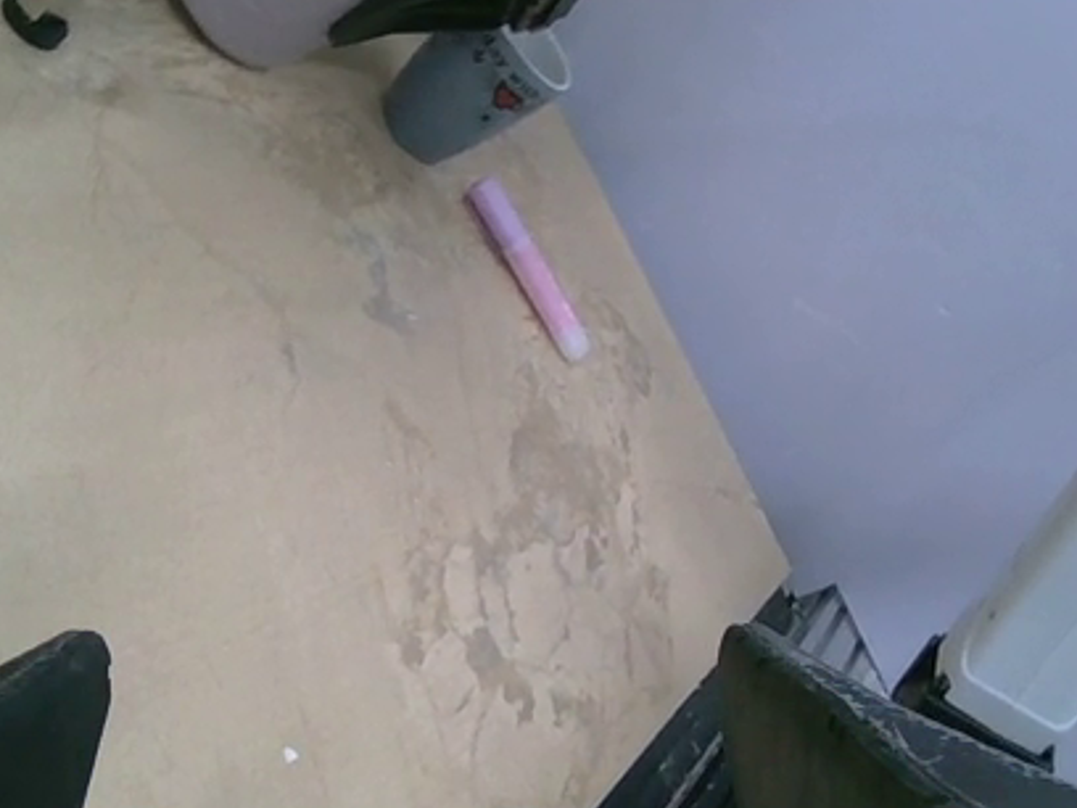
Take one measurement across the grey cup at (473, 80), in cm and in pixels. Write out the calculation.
True size ≈ 10.2 cm
Edges: (386, 124), (553, 40)
Apparent size = sqrt((553 - 386)^2 + (124 - 40)^2) = 187 px
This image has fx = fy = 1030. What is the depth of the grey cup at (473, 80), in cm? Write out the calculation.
Depth = focal length * true size / apparent size = 1030 * 10.2 / 187 = 56.2 cm
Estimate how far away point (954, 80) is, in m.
0.697
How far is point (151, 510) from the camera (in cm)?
33.4
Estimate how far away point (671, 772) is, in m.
0.526
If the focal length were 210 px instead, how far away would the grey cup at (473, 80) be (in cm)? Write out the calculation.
Depth = focal length * true size / apparent size = 210 * 10.2 / 187 = 11.5 cm
